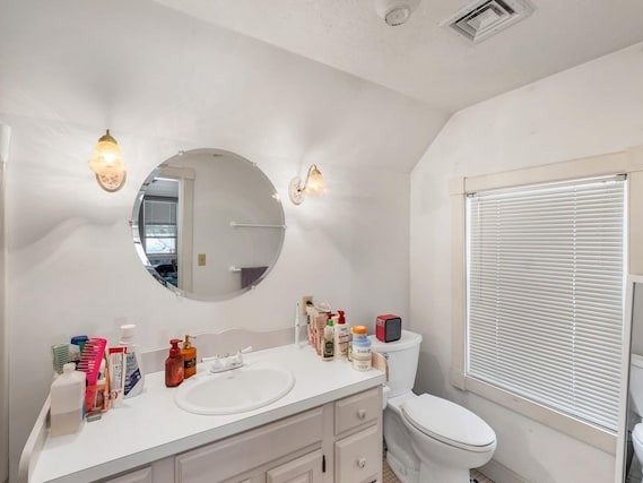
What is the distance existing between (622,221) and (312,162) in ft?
5.02

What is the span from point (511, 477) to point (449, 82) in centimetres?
223

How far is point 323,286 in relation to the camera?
1.95 metres

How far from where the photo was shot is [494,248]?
1961 millimetres

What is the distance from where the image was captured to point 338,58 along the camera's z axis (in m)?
1.45

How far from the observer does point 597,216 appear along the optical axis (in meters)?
1.58

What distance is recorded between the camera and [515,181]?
1.82 metres

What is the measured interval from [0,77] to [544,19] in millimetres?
2000

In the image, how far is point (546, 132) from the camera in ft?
5.62

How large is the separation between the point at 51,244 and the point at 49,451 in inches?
28.5

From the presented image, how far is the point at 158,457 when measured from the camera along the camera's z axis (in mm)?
916

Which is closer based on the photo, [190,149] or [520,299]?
[190,149]

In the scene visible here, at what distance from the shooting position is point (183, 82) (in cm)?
129

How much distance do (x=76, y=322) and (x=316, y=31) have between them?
1535 mm

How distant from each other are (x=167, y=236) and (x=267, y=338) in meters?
0.75

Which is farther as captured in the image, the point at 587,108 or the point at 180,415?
the point at 587,108

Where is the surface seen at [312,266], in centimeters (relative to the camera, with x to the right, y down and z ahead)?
(-6, 15, 191)

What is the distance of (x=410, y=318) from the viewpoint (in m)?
2.41

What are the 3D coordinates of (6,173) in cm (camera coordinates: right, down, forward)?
(-113, -24, 106)

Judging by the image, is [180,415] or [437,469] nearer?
[180,415]

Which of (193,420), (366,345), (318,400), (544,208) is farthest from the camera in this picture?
(544,208)

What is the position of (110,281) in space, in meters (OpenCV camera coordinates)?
(-0.91, 0.17, 1.29)

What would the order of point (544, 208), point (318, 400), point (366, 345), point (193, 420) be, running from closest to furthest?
point (193, 420) → point (318, 400) → point (366, 345) → point (544, 208)
